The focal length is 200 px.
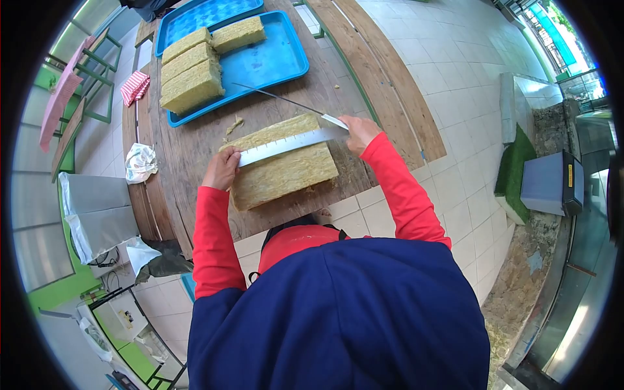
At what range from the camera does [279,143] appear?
0.385 meters

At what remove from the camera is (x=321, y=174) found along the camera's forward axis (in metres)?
0.408

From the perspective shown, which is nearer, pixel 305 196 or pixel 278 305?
pixel 278 305

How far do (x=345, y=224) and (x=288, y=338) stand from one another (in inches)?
42.92

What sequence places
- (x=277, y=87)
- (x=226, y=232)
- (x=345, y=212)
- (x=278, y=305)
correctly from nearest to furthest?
(x=278, y=305) < (x=226, y=232) < (x=277, y=87) < (x=345, y=212)

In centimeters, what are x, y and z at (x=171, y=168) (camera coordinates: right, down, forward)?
(-41.4, -8.2, 44.6)

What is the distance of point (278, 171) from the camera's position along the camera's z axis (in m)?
0.403

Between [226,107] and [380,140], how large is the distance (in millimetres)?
406

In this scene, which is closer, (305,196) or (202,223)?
(202,223)

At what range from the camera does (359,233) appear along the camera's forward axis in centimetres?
124.8

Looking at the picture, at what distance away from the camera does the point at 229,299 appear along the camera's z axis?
0.267 m

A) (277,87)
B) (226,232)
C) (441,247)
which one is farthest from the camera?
(277,87)

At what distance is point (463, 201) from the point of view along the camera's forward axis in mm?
1326

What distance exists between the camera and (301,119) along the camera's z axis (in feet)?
1.317

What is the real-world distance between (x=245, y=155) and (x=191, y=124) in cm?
25.7

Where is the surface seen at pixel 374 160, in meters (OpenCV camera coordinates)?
(0.098, -0.064, 0.328)

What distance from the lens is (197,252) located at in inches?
11.13

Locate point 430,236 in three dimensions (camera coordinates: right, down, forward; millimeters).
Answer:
(194, 67, 300)

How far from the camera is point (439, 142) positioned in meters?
0.814

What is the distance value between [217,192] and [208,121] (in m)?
0.285

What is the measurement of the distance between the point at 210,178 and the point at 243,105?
0.266 m

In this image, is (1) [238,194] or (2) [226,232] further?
(1) [238,194]

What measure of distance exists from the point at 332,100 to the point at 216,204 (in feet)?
1.249
